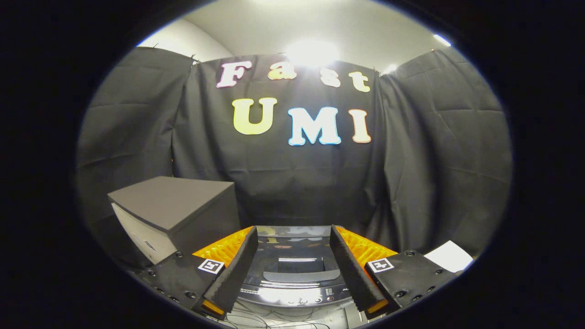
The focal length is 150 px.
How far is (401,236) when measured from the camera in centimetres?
66.8

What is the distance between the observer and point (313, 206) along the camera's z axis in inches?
39.57

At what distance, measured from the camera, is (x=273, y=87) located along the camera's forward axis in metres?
0.924

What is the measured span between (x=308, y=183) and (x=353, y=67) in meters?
1.276

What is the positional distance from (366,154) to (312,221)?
0.708 m

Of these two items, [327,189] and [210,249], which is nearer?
[210,249]

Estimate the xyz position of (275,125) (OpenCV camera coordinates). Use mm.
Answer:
(-141, -317, 952)

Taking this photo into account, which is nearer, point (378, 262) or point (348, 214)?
point (378, 262)

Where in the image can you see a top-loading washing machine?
[295, 269]

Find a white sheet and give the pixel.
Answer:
(450,256)

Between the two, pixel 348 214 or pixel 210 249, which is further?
pixel 348 214

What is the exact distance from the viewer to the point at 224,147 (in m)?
0.885

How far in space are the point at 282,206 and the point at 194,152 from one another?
75.4 cm

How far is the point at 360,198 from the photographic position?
3.533 ft

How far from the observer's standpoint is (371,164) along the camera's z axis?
104.2 centimetres

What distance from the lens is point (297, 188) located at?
0.981m

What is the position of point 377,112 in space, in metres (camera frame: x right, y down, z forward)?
(0.672, -0.524, 1.012)

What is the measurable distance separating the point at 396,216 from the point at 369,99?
1.066 meters

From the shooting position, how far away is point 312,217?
1012 mm
